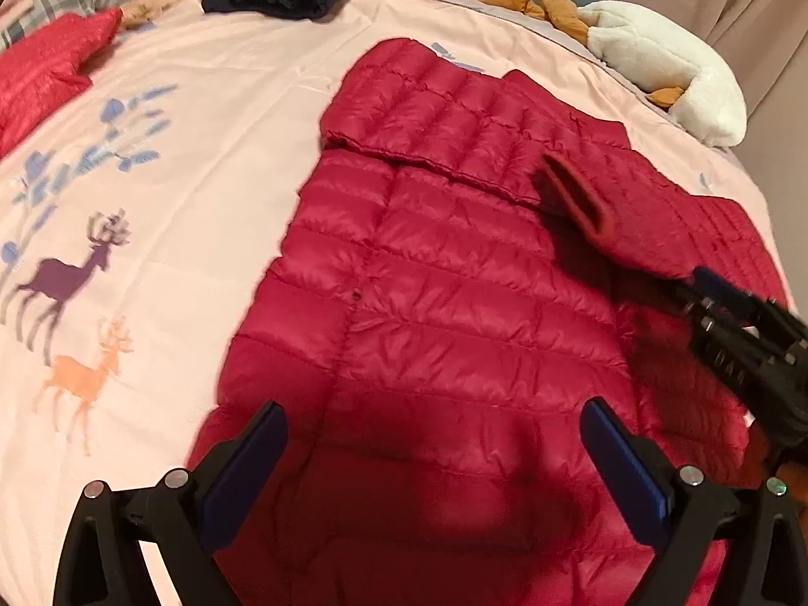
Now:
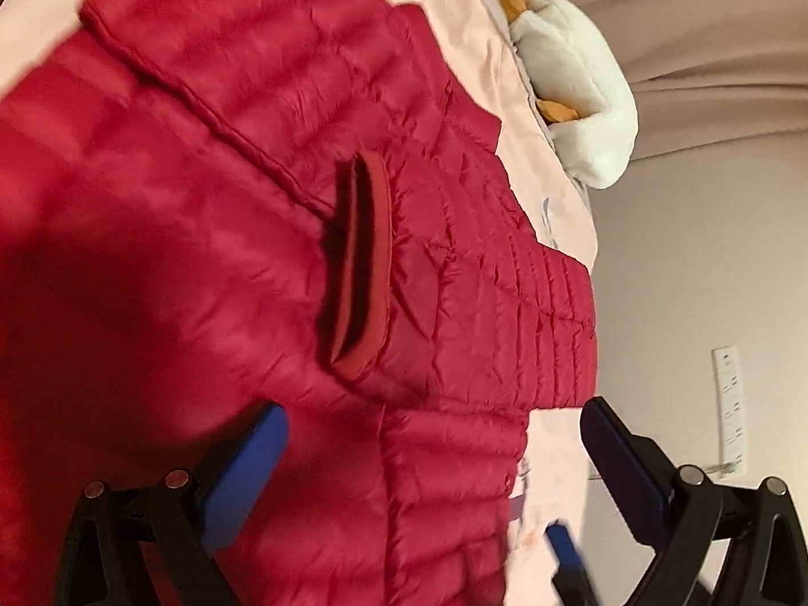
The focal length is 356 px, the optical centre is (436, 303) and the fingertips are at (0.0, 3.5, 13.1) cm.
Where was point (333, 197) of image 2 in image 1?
[535, 193]
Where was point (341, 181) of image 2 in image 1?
[535, 184]
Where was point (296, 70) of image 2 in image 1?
[476, 137]
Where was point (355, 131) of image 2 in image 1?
[528, 158]
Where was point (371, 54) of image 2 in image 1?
[511, 114]
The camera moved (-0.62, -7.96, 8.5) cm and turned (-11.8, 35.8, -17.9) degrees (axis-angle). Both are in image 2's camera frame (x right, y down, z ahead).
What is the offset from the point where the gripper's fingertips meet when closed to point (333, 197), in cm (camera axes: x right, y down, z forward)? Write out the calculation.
In image 1: (535, 193)
Lens distortion: small
Without the rotation = (535, 193) rotated by (11.8, -35.8, 17.9) degrees = (352, 109)
Shift in y = 109 - 197 = -88 px
Pixels from centre = 109 - 303 = -194 px
Depth = (focal length · move down - pixels from centre · move ahead) / shift = (356 · (-7.96) - (-194) · 8.5) / (-88) = (-2833.76 - (-1649)) / (-88) = -1184.76 / (-88) = 13.5 cm
Right of the camera ≈ -4.1 cm
Down from the camera ≈ -4.2 cm
From the fingertips = (right, down, depth) - fingertips = (-4.1, -4.2, 13.5) - (0.0, 3.5, 13.1) = (-4.1, -7.7, 0.4) cm
Would the fingertips close on that exact spot? no
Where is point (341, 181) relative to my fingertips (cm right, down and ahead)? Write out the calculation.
In image 1: (535, 184)
Lens distortion: small
Without the rotation = (535, 184) rotated by (11.8, -35.8, 17.9) degrees = (355, 99)
Shift in y = 99 - 181 = -82 px
Pixels from centre = 99 - 303 = -204 px
Depth = (focal length · move down - pixels from centre · move ahead) / shift = (356 · (-7.96) - (-204) · 8.5) / (-82) = (-2833.76 - (-1734)) / (-82) = -1099.76 / (-82) = 13.4 cm
Right of the camera ≈ -3.8 cm
Down from the camera ≈ -4.9 cm
From the fingertips = (right, down, depth) - fingertips = (-3.8, -4.9, 13.4) - (0.0, 3.5, 13.1) = (-3.8, -8.4, 0.3) cm
Would the fingertips close on that exact spot? no
